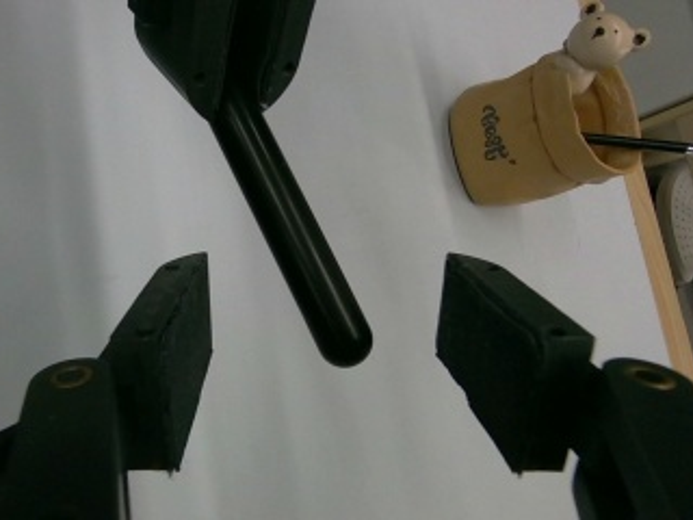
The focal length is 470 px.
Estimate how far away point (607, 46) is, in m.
0.223
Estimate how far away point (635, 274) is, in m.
0.382
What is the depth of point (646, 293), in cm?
38.4
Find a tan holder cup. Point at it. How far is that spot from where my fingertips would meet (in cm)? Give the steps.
Where the fingertips would meet: at (321, 287), depth ≈ 11.2 cm
Tan holder cup: at (520, 122), depth ≈ 25.8 cm
Forward = object depth - fingertip depth = 25.8 - 11.2 = 14.6 cm
Right of the fingertips ≈ 12.1 cm
Down from the fingertips ≈ -8.2 cm
Distance = √(forward² + right² + down²) = √(14.6² + 12.1² + (-8.2)²) = 20.7 cm
